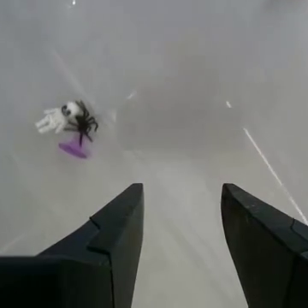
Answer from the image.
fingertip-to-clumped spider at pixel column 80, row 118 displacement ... left by 74mm, up by 6mm and forward by 115mm
